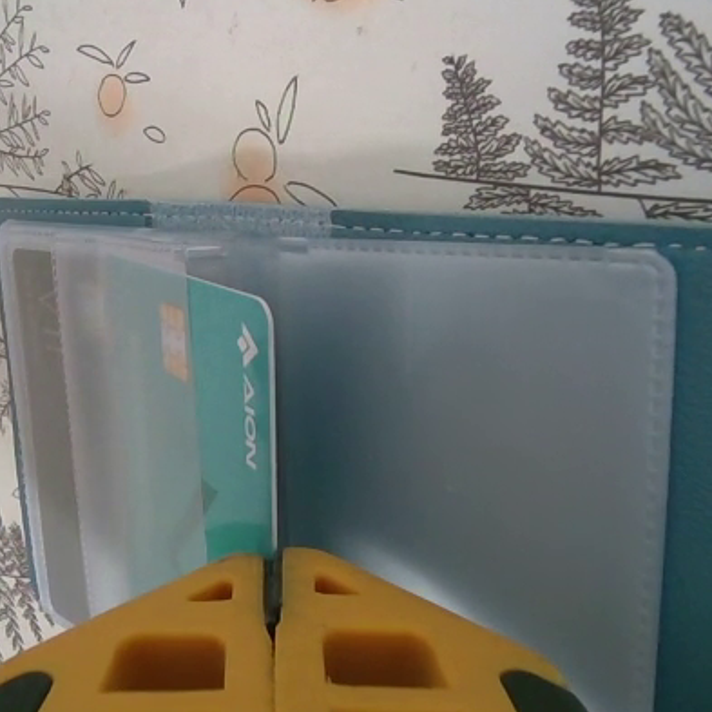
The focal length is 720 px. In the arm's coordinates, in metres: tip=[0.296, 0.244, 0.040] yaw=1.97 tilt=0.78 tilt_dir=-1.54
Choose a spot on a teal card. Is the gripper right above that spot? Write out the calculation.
Teal card: at (192, 384)
Going straight down, the gripper lands at: (357, 539)
Gap right in the image ≈ -0.023 m
Gap up in the image ≈ 0.023 m
Image right, in the arm's axes = (cos(yaw), sin(yaw)) = (cos(1.97), sin(1.97)) = (-0.389, 0.921)
Image up, in the arm's axes = (-sin(yaw), cos(yaw)) = (-0.921, -0.389)
Move = gap right × image right + gap up × image up = -0.023 × (-0.389, 0.921) + 0.023 × (-0.921, -0.389) = (-0.012, -0.030) m
Goal = tip + move = (0.296, 0.244) + (-0.012, -0.030) = (0.284, 0.214) m
Length of the move = √((-0.012)² + (-0.030)²) = 0.032 m
Lined up (within 0.02 m)? 0.032 ≥ 0.02, so no
